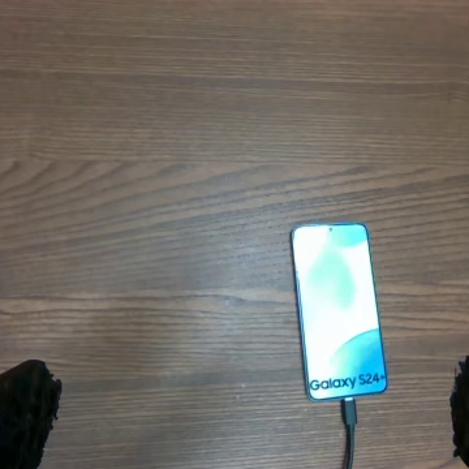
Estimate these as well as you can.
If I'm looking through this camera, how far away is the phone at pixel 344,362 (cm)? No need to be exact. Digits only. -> 38
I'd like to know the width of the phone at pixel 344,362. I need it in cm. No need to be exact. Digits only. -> 7
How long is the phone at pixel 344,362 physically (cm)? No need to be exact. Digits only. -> 16
